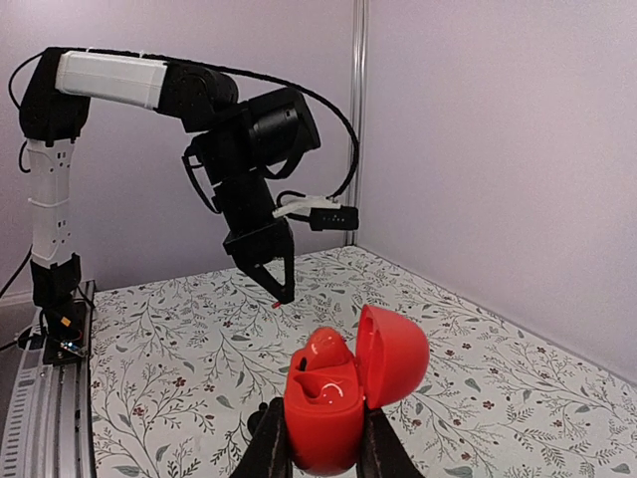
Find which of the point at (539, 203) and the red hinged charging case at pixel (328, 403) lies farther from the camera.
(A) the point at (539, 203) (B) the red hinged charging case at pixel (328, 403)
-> (A) the point at (539, 203)
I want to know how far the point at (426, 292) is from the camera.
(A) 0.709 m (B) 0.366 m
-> (A) 0.709 m
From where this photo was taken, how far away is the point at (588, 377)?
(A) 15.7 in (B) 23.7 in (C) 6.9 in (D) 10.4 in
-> (A) 15.7 in
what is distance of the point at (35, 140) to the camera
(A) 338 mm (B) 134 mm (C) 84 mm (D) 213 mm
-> (A) 338 mm
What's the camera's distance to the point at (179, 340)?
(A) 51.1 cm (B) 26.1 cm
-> (A) 51.1 cm
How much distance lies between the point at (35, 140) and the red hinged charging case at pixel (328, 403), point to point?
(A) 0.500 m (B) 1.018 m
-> (A) 0.500 m
